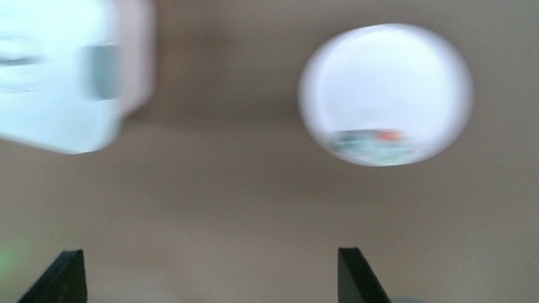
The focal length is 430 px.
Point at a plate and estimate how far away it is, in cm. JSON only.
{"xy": [386, 81], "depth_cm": 54.1}
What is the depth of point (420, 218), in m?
0.582
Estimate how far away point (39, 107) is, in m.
0.557
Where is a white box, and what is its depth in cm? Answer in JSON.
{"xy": [4, 48], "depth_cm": 54.9}
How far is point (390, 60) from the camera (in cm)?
53.1
